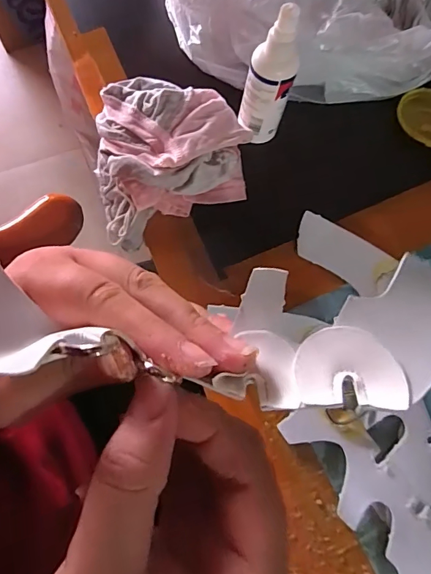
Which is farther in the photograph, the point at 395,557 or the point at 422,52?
the point at 422,52

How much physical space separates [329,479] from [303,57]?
0.336 m

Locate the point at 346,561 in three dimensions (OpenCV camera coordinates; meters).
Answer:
(0.076, 0.159, 0.298)

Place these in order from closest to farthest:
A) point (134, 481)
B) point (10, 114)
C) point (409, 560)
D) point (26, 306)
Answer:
point (134, 481) < point (26, 306) < point (409, 560) < point (10, 114)

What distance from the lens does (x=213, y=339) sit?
159mm

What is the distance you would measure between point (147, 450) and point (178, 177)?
0.222 meters

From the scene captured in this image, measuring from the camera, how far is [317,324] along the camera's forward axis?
1.093 ft

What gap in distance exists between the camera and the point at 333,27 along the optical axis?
1.085 feet

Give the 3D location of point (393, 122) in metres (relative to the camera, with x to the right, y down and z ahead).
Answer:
(0.169, -0.162, 0.401)

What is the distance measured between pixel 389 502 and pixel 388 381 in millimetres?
183

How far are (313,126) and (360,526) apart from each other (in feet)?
1.038

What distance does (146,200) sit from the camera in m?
0.336

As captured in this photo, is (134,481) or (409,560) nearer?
(134,481)

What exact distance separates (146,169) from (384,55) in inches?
9.11

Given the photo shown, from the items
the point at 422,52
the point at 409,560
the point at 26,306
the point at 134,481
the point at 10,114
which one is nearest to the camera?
the point at 134,481

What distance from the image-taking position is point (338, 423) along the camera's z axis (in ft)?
1.026

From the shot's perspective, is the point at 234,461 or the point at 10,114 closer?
the point at 234,461

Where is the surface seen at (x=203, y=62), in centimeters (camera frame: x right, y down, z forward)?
(-1.3, -22.7, 39.0)

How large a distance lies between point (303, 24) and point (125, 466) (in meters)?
0.361

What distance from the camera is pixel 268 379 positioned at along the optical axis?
0.534 feet

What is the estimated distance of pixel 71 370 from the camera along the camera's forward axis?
159 mm

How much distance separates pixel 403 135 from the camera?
39.9cm

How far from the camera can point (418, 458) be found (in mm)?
312
